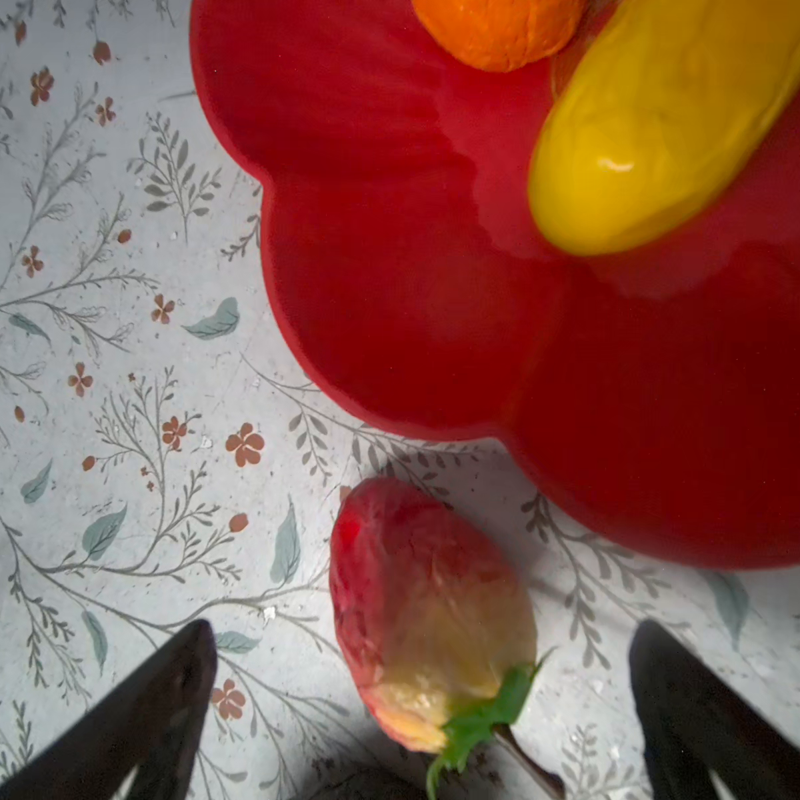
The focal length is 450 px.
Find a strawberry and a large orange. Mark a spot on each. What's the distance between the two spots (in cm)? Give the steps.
Strawberry: at (436, 626), depth ≈ 10.6 cm
Large orange: at (498, 35), depth ≈ 12.4 cm
Difference in the image plane ≈ 14.5 cm
Depth difference = 12.4 - 10.6 = 1.8 cm
Straight-line distance = sqrt(difference in the image plane^2 + depth difference^2) = sqrt(14.5^2 + 1.8^2) = 14.6 cm
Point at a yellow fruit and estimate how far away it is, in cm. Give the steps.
Position in the image: (689, 76)
Edges: (592, 44), (751, 155)
Apparent size = sqrt((751 - 592)^2 + (155 - 44)^2) = 194 px
Actual size ≈ 3.9 cm
Distance from the camera = focal length * actual size / apparent size = 450 * 3.9 / 194 = 9.0 cm
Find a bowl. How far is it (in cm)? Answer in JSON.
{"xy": [743, 387], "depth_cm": 10.8}
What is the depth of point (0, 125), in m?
0.217
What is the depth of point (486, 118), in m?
0.148
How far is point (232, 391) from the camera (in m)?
0.179
